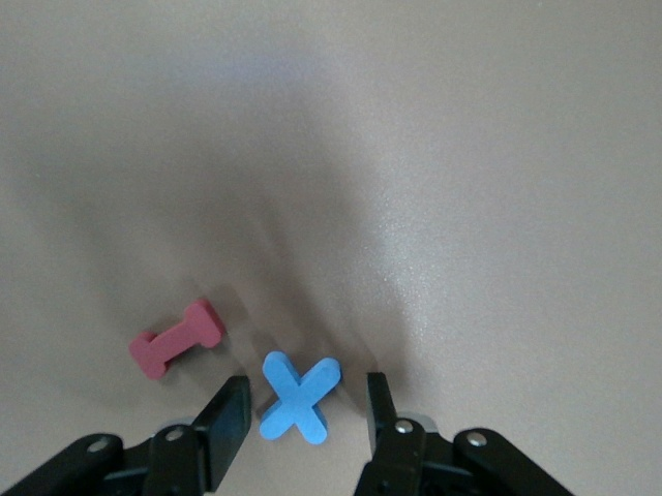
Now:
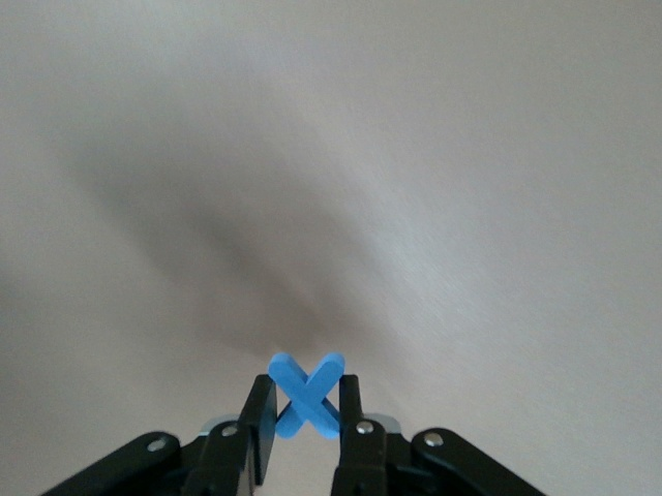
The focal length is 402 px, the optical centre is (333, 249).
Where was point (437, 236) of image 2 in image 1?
[568, 72]
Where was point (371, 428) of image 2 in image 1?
on the gripper
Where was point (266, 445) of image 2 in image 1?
on the gripper
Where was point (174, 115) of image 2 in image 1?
out of view
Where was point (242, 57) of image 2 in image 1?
out of view
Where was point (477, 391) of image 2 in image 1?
[561, 294]
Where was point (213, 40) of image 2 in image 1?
out of view
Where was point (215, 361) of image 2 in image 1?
[230, 162]
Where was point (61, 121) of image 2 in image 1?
out of view
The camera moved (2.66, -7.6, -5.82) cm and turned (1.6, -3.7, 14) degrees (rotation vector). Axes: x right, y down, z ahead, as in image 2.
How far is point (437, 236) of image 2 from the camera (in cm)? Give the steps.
Match in image 1: (568, 72)
Lens distortion: small
Without the rotation = (568, 72) rotated by (-1.6, 3.7, -14) degrees = (550, 23)
Disparity in y = 23 - 236 = -213 px
Pixels from centre = 23 - 249 = -226 px
Depth = (focal length · move down - pixels from centre · move ahead) / disparity = (402 · (-7.6) - (-226) · (-5.82)) / (-213) = (-3055.2 - 1315.32) / (-213) = -4370.52 / (-213) = 20.5 cm
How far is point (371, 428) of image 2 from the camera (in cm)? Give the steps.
Match in image 1: it moves with the camera, so can't triangulate
Estimated depth ≈ 11.6 cm
